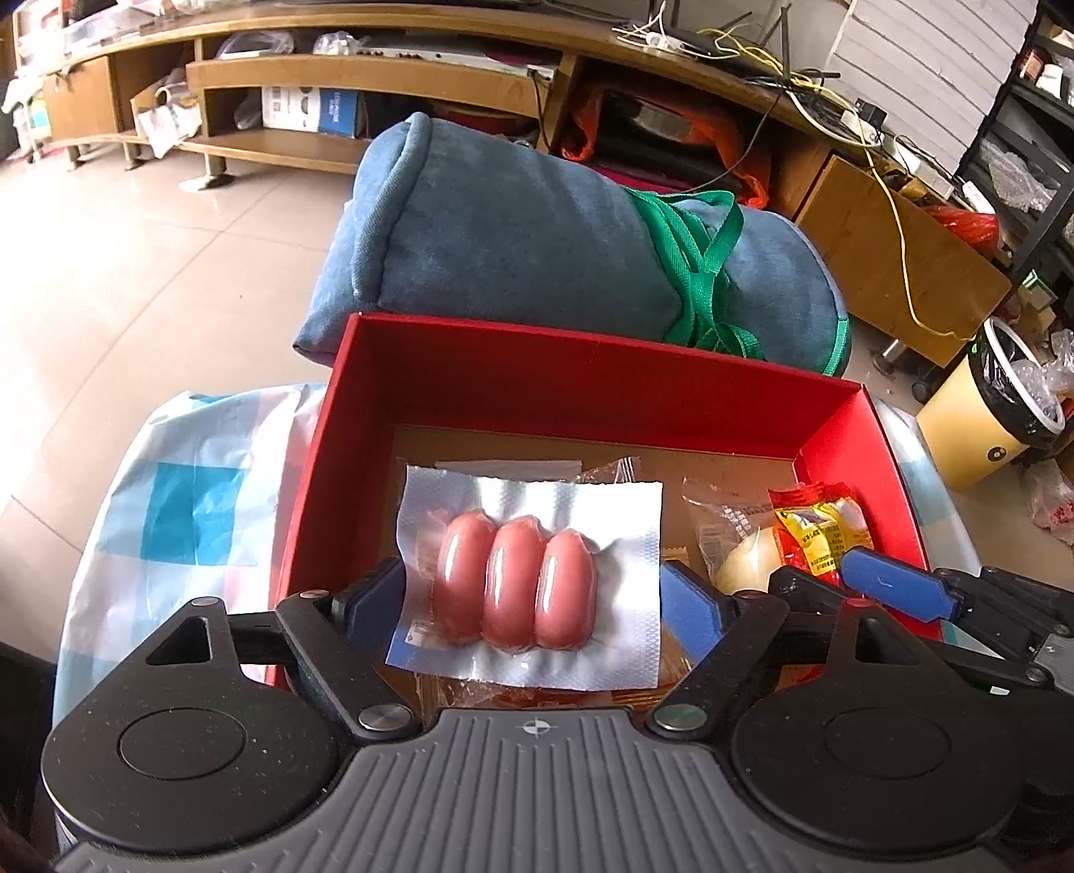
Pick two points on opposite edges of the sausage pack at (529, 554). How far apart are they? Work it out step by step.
Actual size: about 6.4 cm
Endpoints: (521, 685), (534, 482)
Size in pixels = sqrt((534 - 521)^2 + (685 - 482)^2) = 203 px
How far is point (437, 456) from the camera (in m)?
0.254
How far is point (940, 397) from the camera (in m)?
0.731
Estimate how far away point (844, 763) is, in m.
0.045
